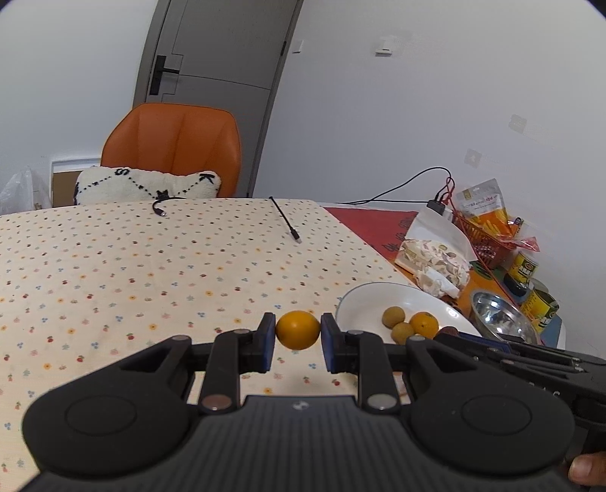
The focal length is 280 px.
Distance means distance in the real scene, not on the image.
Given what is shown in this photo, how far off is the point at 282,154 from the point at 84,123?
120.2 centimetres

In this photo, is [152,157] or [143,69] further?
[143,69]

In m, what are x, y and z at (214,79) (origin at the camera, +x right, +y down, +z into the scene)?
(-0.500, -1.016, 1.367)

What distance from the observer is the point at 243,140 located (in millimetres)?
1701

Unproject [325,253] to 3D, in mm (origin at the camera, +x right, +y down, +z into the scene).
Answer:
(41, 0, 458)

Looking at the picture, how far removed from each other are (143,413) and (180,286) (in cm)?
27.1

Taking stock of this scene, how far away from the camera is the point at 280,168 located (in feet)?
5.36

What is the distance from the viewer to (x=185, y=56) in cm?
118.9

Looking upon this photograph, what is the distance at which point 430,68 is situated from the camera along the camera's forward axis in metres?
0.79

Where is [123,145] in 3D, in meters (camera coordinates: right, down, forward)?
(-0.558, -0.338, 0.714)

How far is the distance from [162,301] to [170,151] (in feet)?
2.37

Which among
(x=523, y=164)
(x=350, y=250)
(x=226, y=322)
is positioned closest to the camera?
(x=226, y=322)

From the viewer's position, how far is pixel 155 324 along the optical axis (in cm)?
24.2

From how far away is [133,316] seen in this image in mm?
241

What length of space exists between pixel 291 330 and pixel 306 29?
5.965ft

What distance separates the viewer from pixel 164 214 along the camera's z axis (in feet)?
1.41

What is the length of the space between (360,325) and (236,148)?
0.69 meters

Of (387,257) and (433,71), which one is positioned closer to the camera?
(387,257)

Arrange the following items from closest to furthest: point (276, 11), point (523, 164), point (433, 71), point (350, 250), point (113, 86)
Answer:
point (350, 250) → point (523, 164) → point (433, 71) → point (113, 86) → point (276, 11)

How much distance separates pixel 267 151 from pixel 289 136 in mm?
257

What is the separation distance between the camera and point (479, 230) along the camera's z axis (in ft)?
2.09

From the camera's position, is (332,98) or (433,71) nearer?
(433,71)

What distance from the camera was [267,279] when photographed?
0.36 meters
